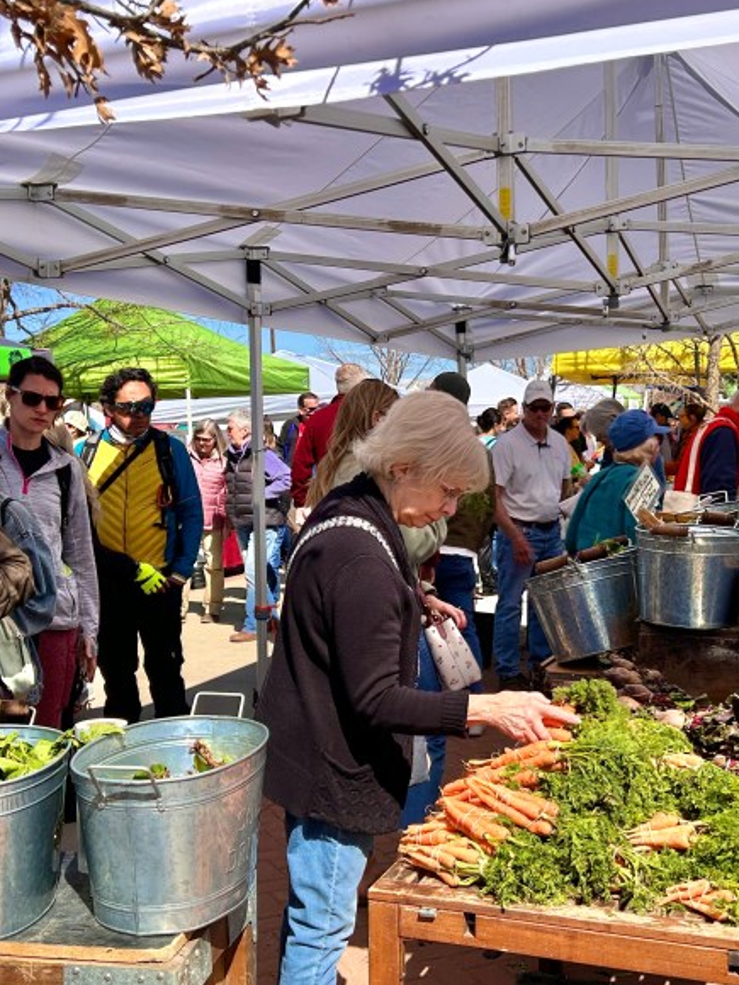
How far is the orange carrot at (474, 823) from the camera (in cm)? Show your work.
Endpoints: (439, 800), (504, 840)
Actual span ≈ 17.8 cm
Apparent span = √((504 − 439)² + (840 − 800)²) = 76 px
Focal length ≈ 1130 px
Distance = focal length × actual span / apparent span = 1130 × 17.8 / 76 = 264.7 cm
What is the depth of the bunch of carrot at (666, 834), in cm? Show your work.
Endpoints: (627, 833), (698, 836)
Actual span ≈ 16.0 cm
Apparent span = √((698 − 627)² + (836 − 833)²) = 71 px
Distance = focal length × actual span / apparent span = 1130 × 16.0 / 71 = 254.6 cm
